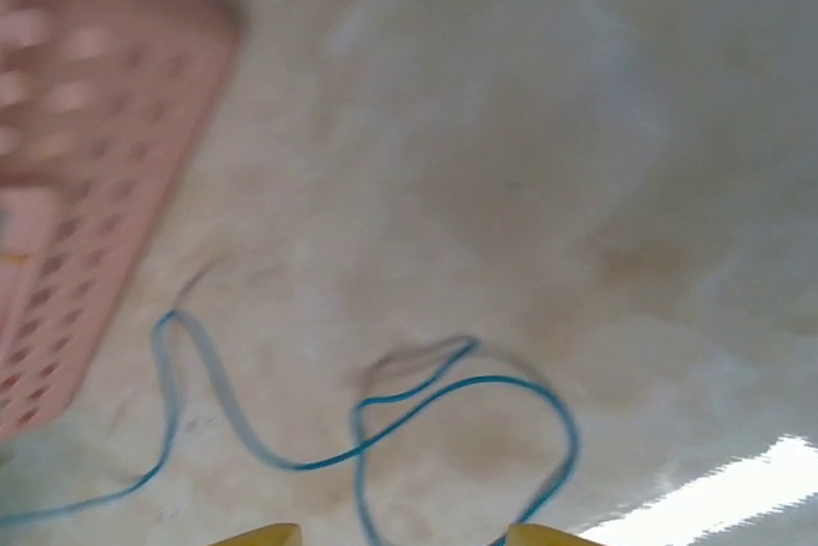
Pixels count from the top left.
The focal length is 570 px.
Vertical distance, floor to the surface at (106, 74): 49 millimeters
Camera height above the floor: 159 millimeters
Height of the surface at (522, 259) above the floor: 0 millimeters
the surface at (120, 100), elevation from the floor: 40 millimeters
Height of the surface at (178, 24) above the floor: 30 millimeters
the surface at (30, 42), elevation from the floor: 73 millimeters
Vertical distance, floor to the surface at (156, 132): 20 millimeters
